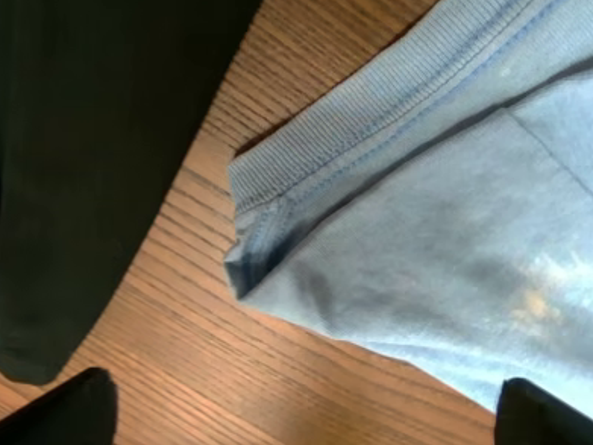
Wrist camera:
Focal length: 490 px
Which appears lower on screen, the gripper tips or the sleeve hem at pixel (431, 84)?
The gripper tips.
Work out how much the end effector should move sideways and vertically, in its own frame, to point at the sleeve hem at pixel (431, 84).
Right: 0.036 meters, then up: 0.045 meters.
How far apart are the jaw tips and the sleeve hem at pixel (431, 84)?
0.094 meters.
